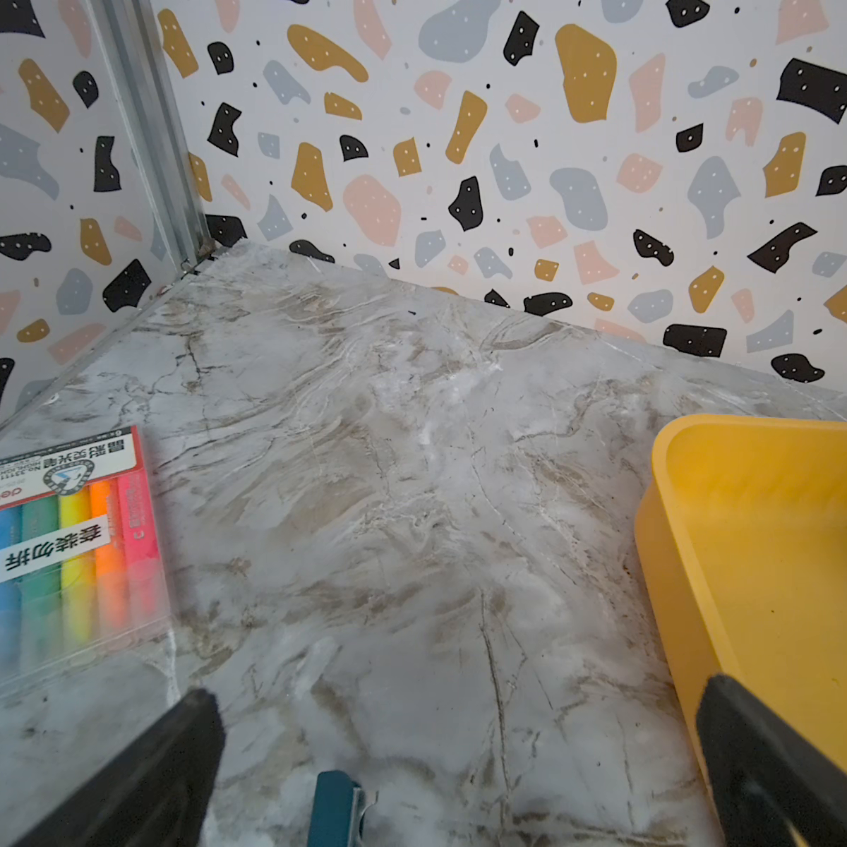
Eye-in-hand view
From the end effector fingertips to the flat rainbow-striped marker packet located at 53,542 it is 10.0 inches.
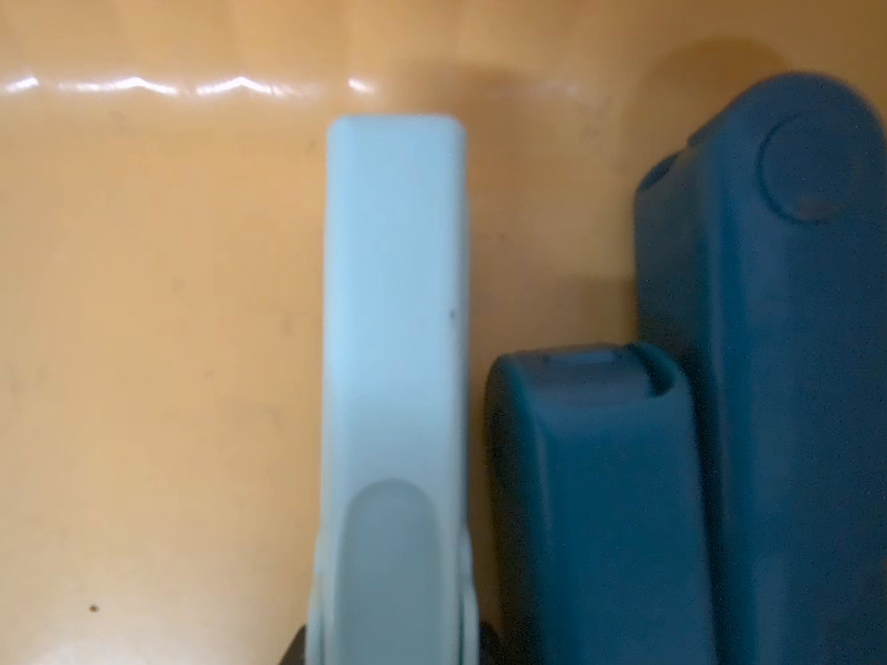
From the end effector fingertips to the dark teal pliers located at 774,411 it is 3.1 inches.
